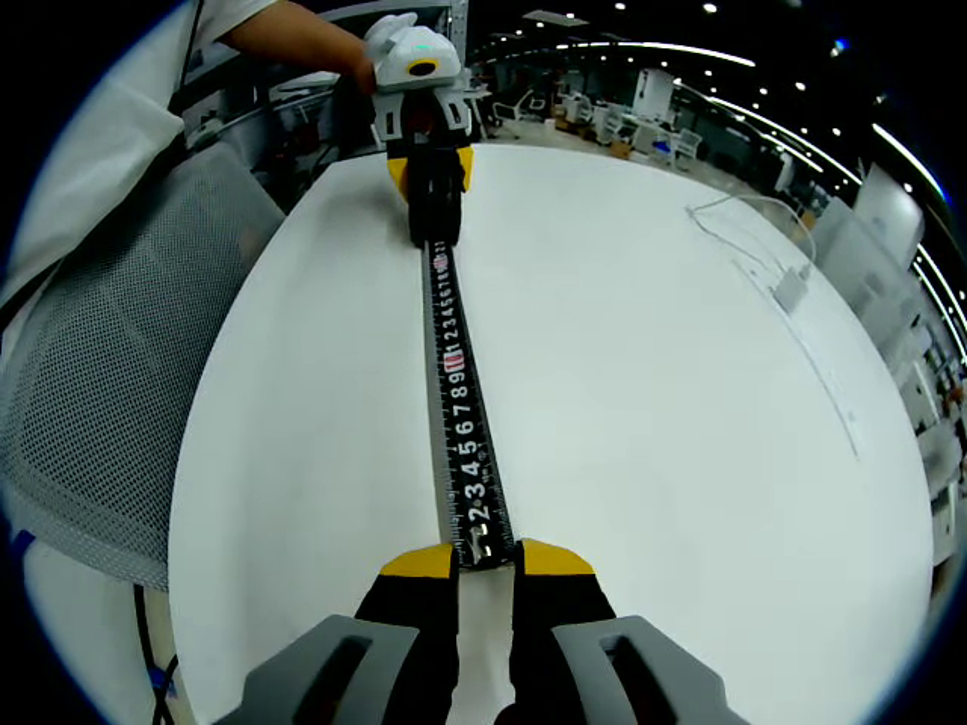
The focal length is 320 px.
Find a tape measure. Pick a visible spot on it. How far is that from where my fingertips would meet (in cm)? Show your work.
Where the fingertips would meet: at (497, 529), depth ~ 12.5 cm
Tape measure: at (464, 459), depth ~ 13.9 cm
Ahead = object depth - fingertip depth = 13.9 - 12.5 = 1.4 cm
Right of the fingertips ~ -1.4 cm
Down from the fingertips ~ -2.8 cm
Distance = sqrt(ahead**2 + right**2 + down**2) = sqrt(1.4**2 + (-1.4)**2 + (-2.8)**2) = 3.4 cm
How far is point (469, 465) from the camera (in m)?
0.137
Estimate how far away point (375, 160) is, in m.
0.426
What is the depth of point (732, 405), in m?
0.180
